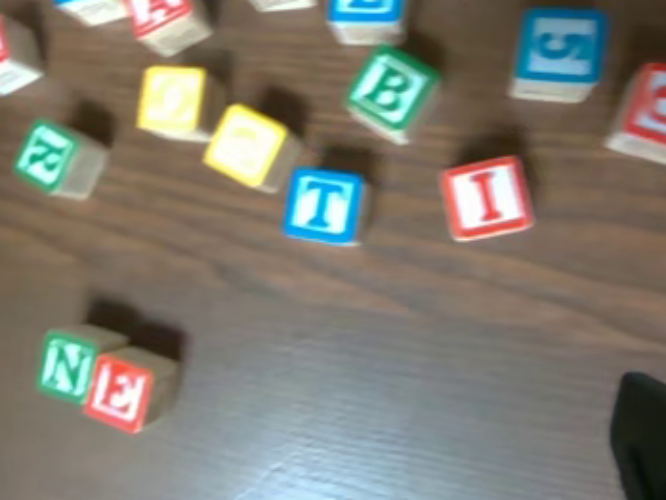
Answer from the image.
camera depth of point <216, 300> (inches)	12
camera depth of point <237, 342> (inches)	12
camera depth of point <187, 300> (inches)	12
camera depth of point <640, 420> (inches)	4
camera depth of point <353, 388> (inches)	12
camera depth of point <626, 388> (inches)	4
